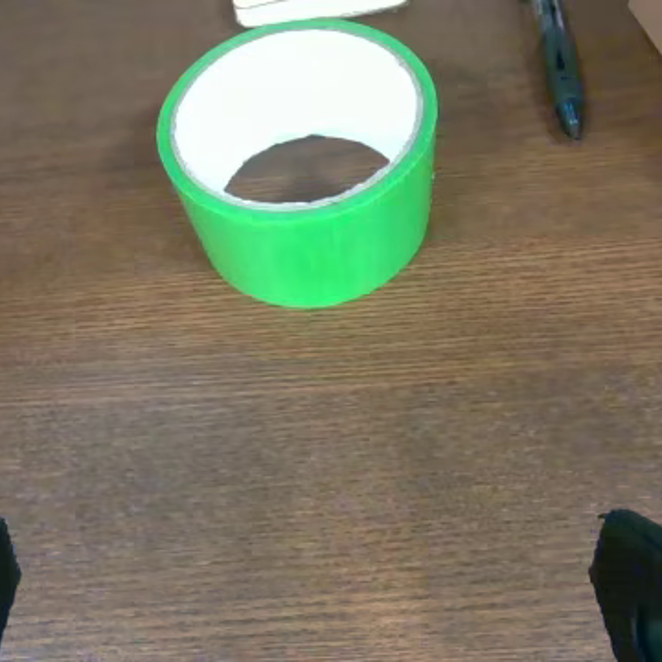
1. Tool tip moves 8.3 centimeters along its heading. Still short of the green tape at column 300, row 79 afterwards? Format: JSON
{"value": true}
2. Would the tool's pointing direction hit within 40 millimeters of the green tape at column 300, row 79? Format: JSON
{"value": false}
